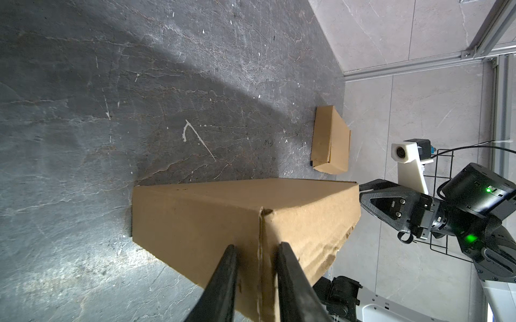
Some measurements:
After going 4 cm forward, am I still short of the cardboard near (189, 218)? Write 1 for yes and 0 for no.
0
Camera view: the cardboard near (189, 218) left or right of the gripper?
Left.
